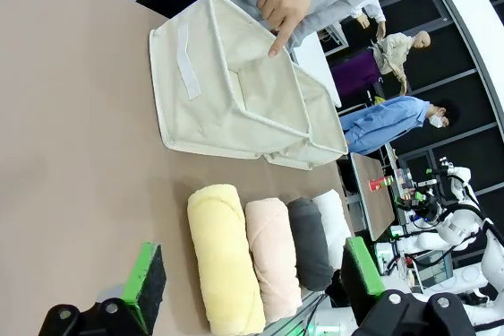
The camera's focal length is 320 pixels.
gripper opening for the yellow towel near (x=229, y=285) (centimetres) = 7
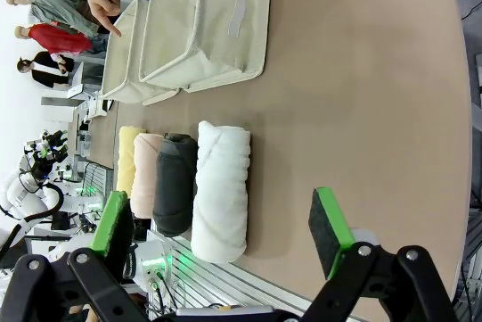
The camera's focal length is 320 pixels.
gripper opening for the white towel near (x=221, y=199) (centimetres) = 8
